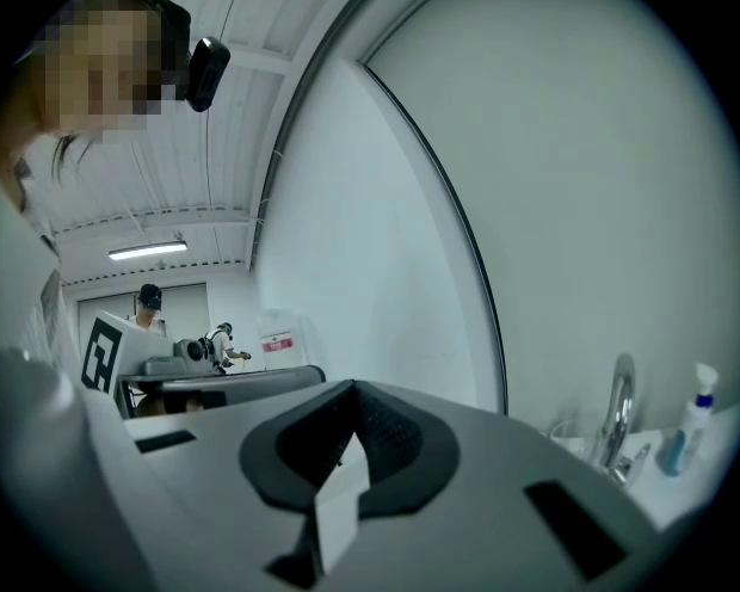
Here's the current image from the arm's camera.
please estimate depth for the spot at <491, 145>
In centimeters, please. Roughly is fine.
35 centimetres
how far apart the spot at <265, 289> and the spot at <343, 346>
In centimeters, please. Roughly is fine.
199 centimetres
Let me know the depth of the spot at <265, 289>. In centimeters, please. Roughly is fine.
224 centimetres
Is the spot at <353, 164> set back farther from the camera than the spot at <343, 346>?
no
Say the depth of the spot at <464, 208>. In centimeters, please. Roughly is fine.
46 centimetres
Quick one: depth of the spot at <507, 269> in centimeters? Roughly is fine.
39 centimetres
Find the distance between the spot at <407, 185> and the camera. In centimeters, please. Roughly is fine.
42 centimetres
